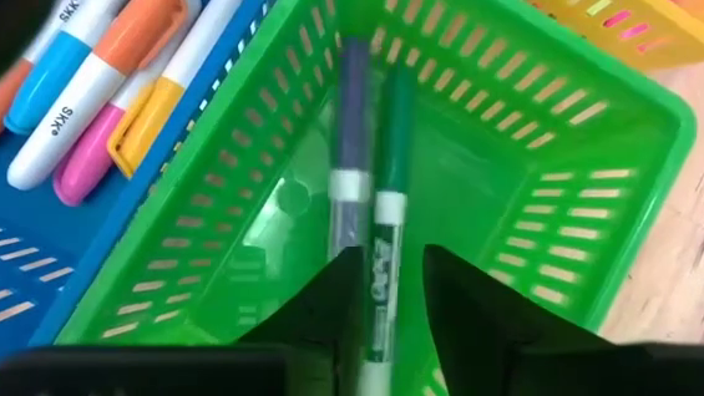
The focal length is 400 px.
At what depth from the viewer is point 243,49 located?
102mm

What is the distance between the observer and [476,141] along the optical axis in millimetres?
160

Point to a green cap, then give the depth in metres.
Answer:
[396,136], 0.146 metres

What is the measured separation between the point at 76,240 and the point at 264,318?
75 mm

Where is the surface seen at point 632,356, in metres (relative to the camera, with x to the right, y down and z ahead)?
(0.026, 0.015, 0.036)

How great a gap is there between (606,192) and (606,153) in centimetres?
1.5

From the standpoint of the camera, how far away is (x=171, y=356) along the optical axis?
0.035m

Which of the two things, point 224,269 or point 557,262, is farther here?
point 224,269

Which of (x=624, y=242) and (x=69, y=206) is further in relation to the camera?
(x=69, y=206)

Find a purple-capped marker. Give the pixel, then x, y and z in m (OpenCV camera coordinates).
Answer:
(352,155), at (0.000, -0.015, 0.144)

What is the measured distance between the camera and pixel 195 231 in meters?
0.123

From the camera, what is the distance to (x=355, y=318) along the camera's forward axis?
0.077 m

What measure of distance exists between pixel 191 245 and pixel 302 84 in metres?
0.063

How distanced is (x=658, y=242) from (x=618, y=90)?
0.089 meters

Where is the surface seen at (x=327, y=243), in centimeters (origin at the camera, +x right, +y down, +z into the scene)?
(-0.9, 1.7, 15.5)

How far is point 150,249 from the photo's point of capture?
0.104 meters

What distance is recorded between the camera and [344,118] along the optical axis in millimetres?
144

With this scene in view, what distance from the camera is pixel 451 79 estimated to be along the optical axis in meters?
0.144

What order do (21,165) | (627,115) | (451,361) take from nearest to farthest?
(451,361)
(627,115)
(21,165)
